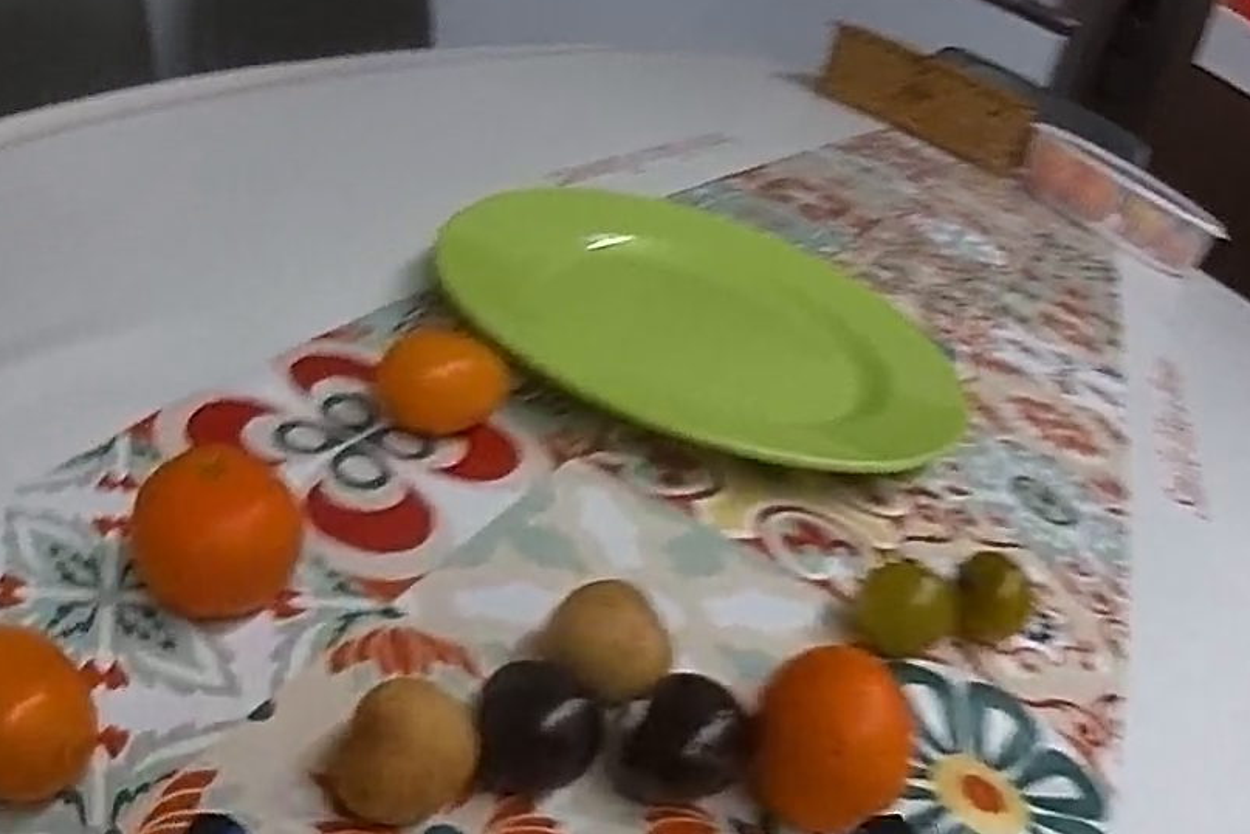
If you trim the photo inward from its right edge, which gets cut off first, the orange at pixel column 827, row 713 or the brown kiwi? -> The orange.
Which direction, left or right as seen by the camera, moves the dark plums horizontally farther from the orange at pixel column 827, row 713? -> Left.
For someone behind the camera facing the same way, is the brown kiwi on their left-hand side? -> Yes.
